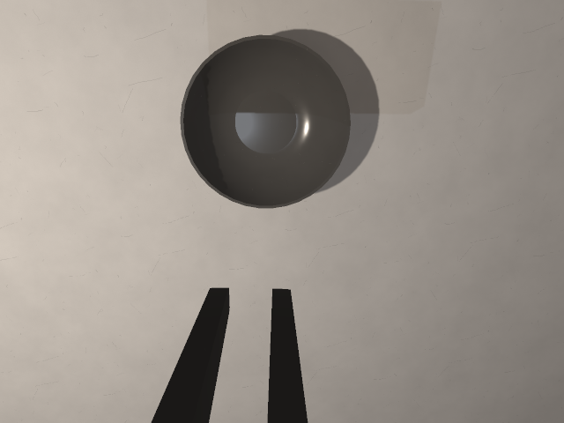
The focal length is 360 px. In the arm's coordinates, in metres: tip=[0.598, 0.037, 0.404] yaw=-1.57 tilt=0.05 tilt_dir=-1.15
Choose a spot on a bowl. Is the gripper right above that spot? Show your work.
Bowl: pixel (265, 122)
Where the gripper would land: (258, 137)
Error right in the picture ≈ 0.008 m
Error up in the picture ≈ 0.017 m
Picture right, in the arm's axes = (cos(yaw), sin(yaw)) = (cos(-1.57), sin(-1.57)) = (0.001, -1.000)
Picture up, in the arm's axes = (-sin(yaw), cos(yaw)) = (1.000, 0.001)
Move = error right × picture right + error up × picture up = 0.008 × (0.001, -1.000) + 0.017 × (1.000, 0.001) = (0.017, -0.008) m
New position = tip + move = (0.598, 0.037) + (0.017, -0.008) = (0.615, 0.029) m
Distance to move = √(0.017² + (-0.008)²) = 0.019 m
Lined up (within 0.02 m)? 0.019 < 0.02, so yes
